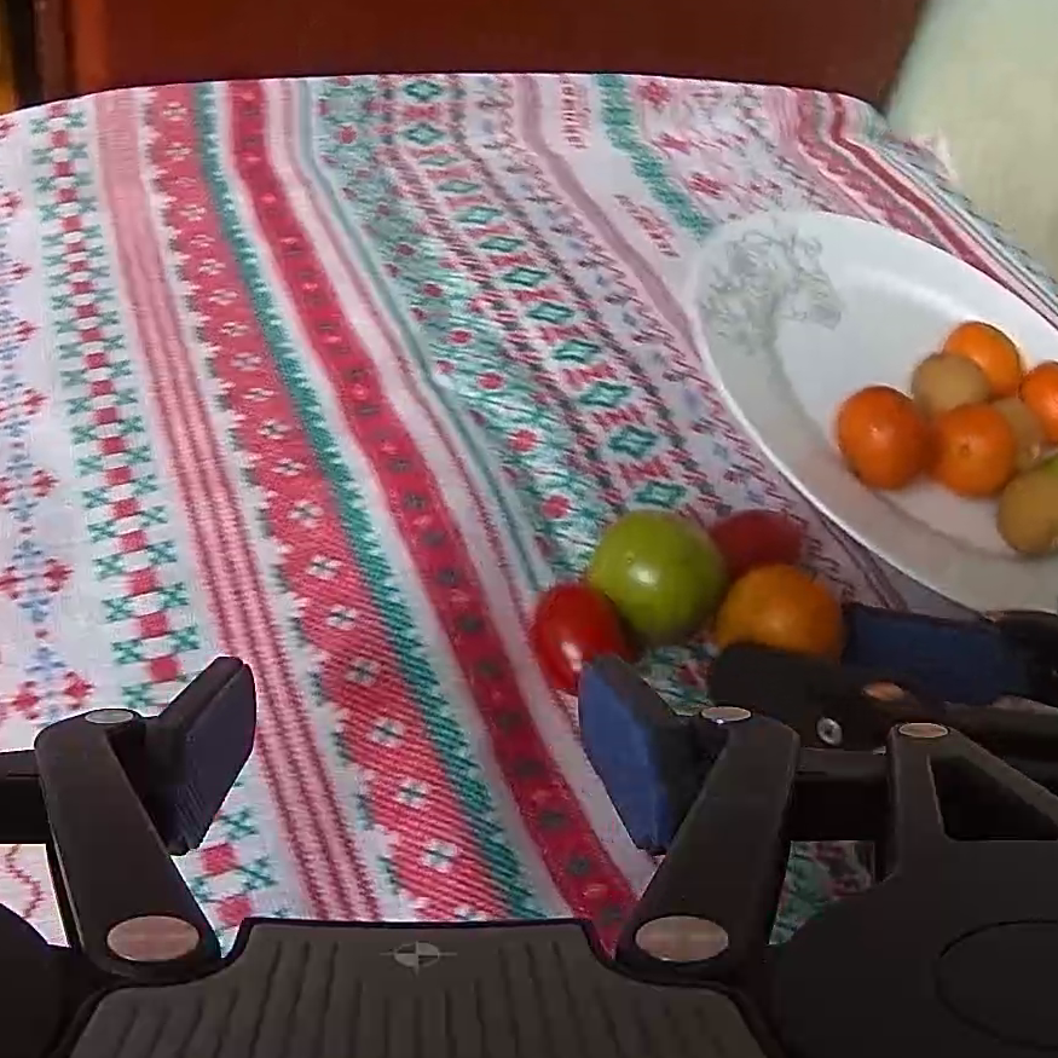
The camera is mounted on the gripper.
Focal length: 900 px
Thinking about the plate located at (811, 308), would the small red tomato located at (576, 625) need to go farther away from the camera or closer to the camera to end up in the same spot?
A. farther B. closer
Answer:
A. farther
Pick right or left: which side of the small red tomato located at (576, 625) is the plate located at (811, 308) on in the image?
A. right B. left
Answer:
A. right
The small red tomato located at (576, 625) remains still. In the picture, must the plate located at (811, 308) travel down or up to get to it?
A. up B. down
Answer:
B. down
